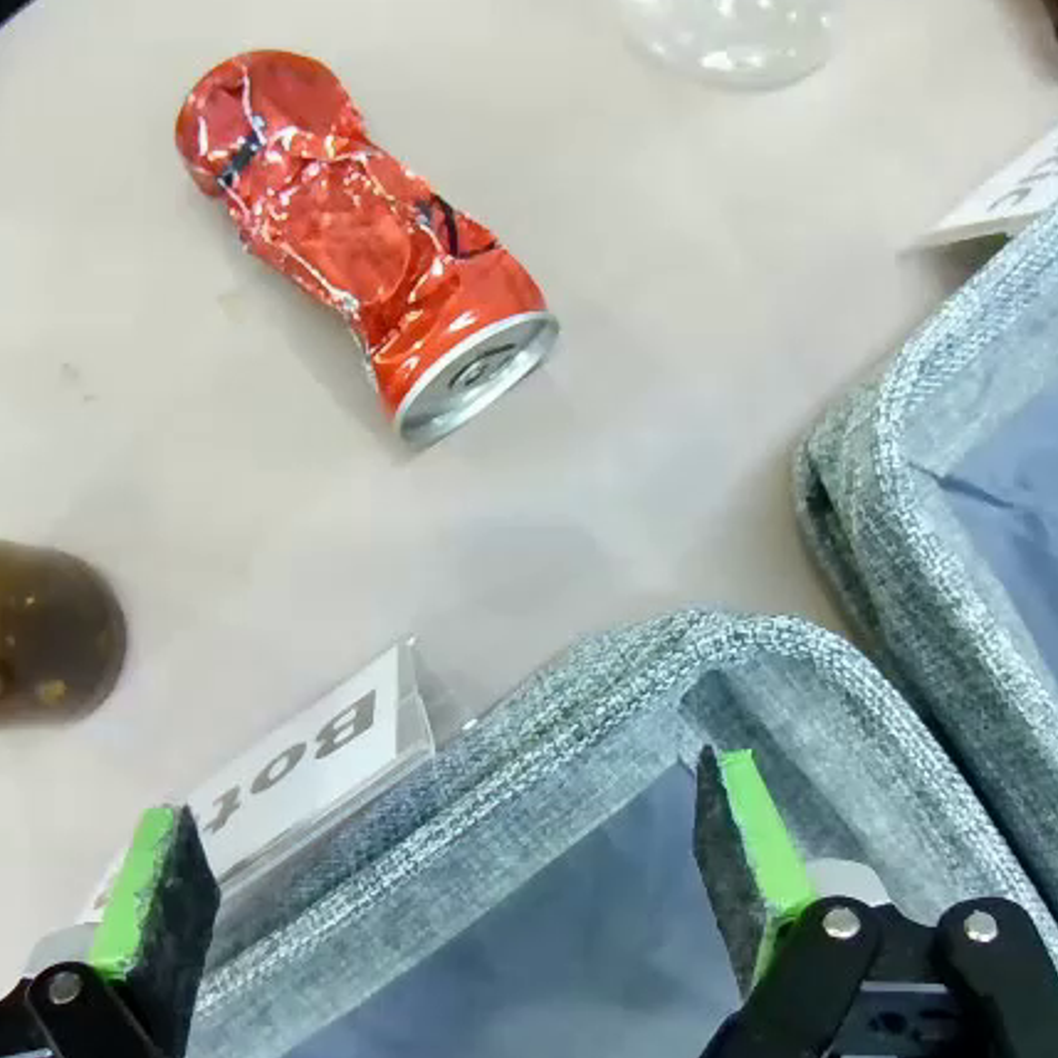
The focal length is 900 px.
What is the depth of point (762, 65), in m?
0.250
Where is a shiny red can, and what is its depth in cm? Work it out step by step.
Pixel: (362, 233)
Edge pixels: (295, 283), (423, 178)
Apparent size = √((423 - 295)² + (283 - 178)²) = 166 px
Physical size ≈ 4.4 cm
Depth = focal length · physical size / apparent size = 900 · 4.4 / 166 = 23.9 cm
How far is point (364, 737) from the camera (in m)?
0.195
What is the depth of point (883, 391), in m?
0.158
